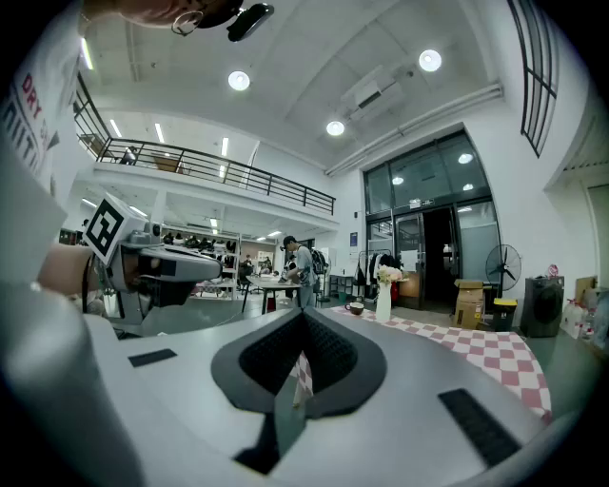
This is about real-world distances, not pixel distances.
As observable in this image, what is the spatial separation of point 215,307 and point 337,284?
11.052 feet

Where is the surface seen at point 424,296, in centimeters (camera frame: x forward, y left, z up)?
(263.2, -272.0, -130.1)

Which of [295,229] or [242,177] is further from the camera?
[295,229]

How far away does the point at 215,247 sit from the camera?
10.488ft

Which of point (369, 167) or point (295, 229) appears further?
point (295, 229)

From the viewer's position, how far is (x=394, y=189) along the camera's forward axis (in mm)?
3526

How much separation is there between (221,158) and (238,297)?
3.49 metres

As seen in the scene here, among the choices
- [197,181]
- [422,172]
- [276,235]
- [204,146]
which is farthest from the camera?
[276,235]

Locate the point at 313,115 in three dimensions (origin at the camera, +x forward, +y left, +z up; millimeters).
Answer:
(3261, -203, 3434)

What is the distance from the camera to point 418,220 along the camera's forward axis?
297.2 cm

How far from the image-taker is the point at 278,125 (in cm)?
349.7

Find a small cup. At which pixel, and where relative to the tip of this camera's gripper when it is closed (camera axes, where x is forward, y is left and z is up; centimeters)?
[357, 309], offset (75.3, -34.1, -40.5)

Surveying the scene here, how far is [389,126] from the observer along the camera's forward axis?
303.5 centimetres

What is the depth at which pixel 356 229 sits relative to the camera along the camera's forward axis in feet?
13.54

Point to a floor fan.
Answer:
(503, 267)

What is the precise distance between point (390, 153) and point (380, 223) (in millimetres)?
2019

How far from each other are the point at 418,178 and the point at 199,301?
236.42 inches

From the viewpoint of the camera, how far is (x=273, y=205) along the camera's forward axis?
11.844 ft

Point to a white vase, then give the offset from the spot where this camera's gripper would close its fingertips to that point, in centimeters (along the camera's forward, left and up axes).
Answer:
(383, 300), offset (66.8, -47.0, -31.2)

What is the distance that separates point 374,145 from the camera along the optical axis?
11.361 feet
